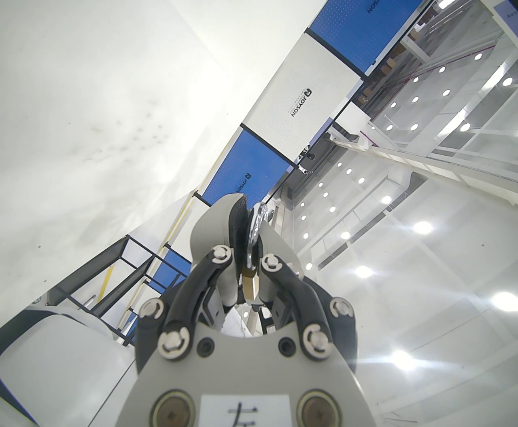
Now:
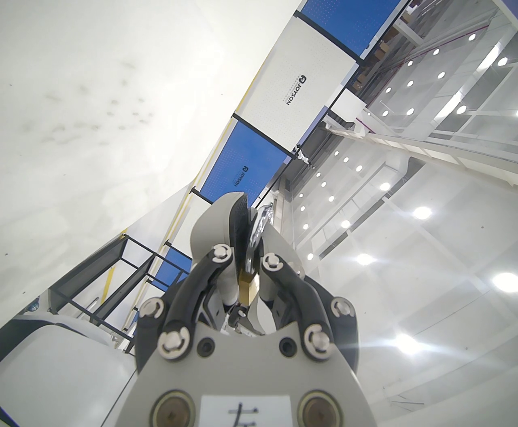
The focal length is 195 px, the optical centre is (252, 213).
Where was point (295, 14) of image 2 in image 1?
[306, 31]
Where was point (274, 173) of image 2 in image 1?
[276, 181]
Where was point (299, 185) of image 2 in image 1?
[301, 194]
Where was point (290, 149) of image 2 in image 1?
[293, 159]
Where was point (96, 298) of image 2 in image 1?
[93, 295]
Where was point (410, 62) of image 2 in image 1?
[416, 78]
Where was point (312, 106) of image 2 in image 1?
[316, 118]
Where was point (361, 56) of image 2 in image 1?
[366, 73]
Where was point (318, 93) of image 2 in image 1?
[322, 106]
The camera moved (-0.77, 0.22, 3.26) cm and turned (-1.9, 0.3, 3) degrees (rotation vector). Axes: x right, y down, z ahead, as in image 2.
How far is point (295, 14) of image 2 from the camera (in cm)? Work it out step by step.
Same point in image 1: (306, 31)
Lens distortion: too large to triangulate
Depth ≈ 211.1 cm
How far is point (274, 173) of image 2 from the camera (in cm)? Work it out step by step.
Same point in image 1: (276, 181)
Lens distortion: small
Corrected for the turn = (276, 181) rotated by (1.9, -0.3, -3) degrees = (273, 173)
Disparity in x = 273 - 274 = -1 px, too small to triangulate
Depth ≈ 306.9 cm
